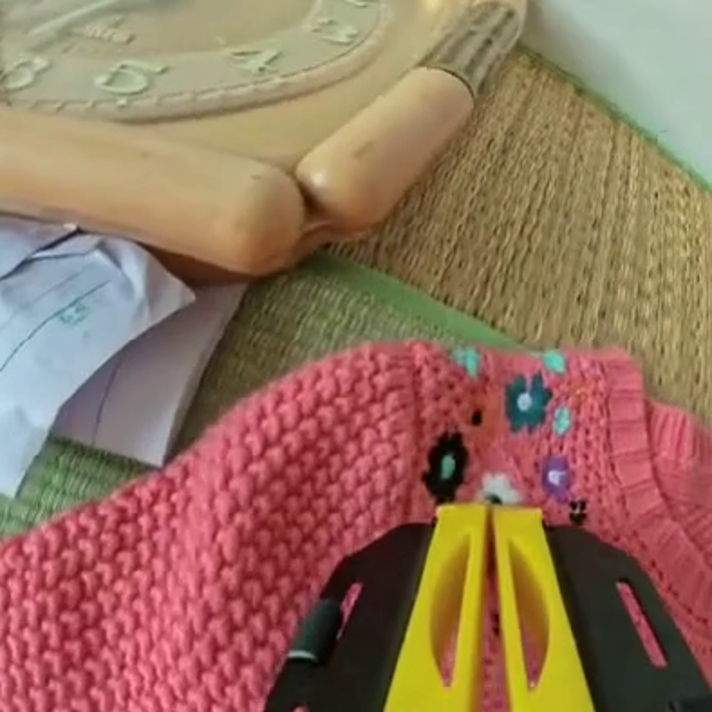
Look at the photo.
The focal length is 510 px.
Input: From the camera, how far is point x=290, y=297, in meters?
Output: 0.219 m, roughly.
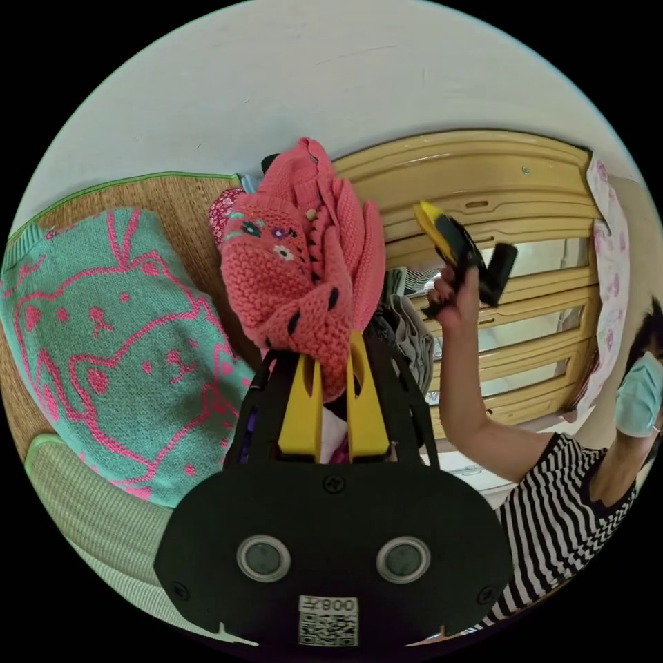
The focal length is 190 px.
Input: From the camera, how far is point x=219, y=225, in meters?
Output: 0.359 m, roughly.
